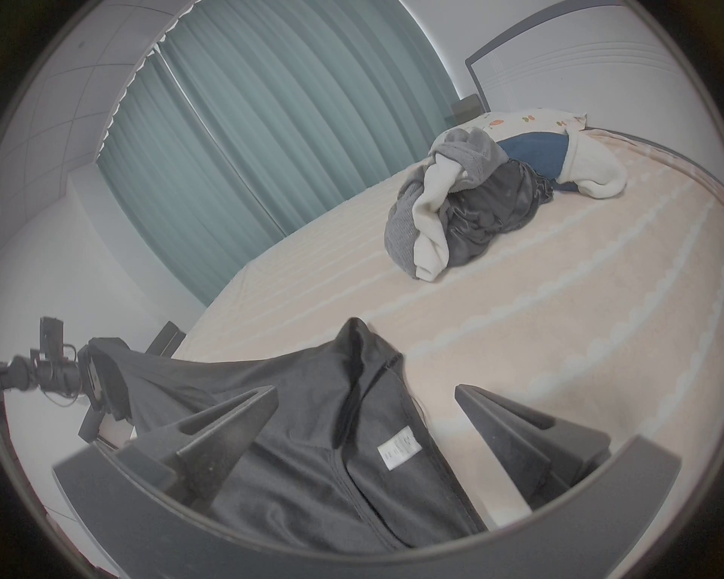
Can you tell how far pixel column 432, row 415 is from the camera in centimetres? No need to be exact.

13 centimeters

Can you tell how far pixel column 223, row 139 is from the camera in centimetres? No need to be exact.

107 centimeters

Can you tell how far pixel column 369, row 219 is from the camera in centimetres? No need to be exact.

57 centimeters

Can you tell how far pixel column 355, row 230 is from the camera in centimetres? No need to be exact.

56 centimeters

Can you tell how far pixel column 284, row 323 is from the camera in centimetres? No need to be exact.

36 centimeters

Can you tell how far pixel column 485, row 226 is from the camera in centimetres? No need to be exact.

21 centimeters

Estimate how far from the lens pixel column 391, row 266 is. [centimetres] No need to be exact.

32 centimeters

